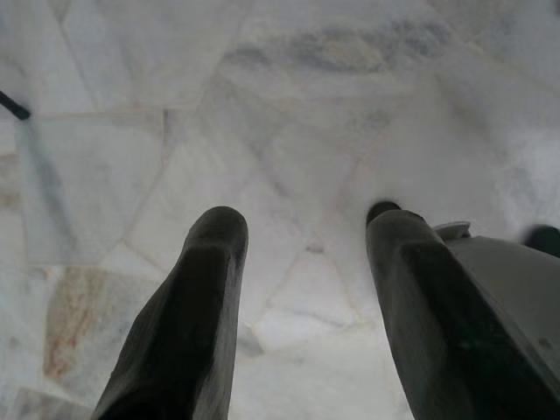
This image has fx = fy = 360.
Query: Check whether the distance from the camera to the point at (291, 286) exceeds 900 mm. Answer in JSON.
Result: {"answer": false}
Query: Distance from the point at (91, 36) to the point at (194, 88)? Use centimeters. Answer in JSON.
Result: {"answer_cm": 24.1}
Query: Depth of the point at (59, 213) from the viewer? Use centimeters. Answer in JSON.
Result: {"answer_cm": 73.4}
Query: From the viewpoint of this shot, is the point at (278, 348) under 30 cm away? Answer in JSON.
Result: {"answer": false}
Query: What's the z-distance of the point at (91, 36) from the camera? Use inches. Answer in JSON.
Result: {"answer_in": 27.1}
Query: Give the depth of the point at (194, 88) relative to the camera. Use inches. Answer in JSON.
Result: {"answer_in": 25.8}
